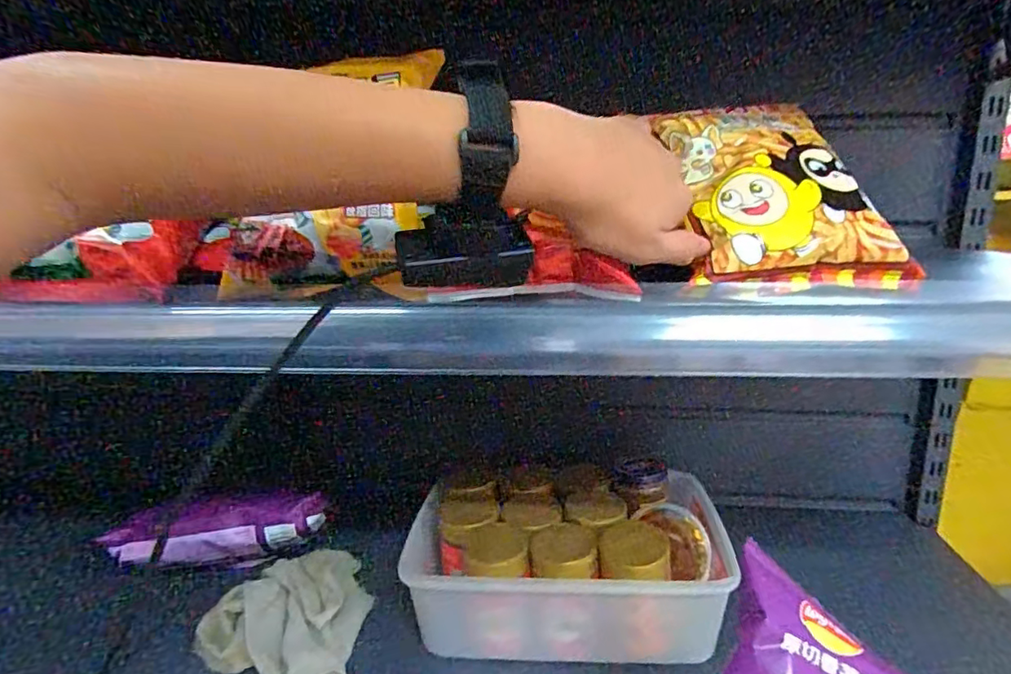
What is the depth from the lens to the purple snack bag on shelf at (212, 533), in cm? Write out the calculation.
Opposite edges: (96, 539), (325, 521)
Real size across the line of sight ≈ 24.9 cm
Size in the image = √((325 − 96)² + (539 − 521)²) = 230 px
Focal length ≈ 550 px
Depth = focal length × real size ÷ size in the image = 550 × 24.9 ÷ 230 = 59.5 cm
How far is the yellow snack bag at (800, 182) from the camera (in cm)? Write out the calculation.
Opposite edges: (690, 273), (920, 268)
Real size across the line of sight ≈ 16.1 cm
Size in the image = √((920 − 690)² + (273 − 268)²) = 230 px
Depth = focal length × real size ÷ size in the image = 550 × 16.1 ÷ 230 = 38.5 cm
